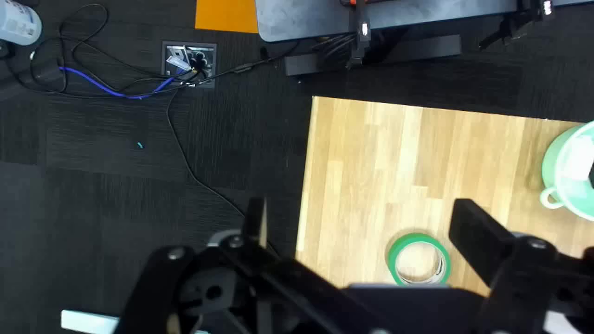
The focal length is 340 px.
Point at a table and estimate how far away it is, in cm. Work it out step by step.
Location: (371, 153)
Endpoints: (302, 188), (574, 215)
Size in the image = √((574 - 302)² + (215 - 188)²) = 273 px
True size ≈ 45.7 cm
Distance = focal length × true size / size in the image = 340 × 45.7 / 273 = 56.9 cm
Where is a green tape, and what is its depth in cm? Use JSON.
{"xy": [394, 257], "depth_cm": 57.6}
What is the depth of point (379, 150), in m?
0.584
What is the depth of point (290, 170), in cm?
136.3
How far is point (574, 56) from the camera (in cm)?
124.4
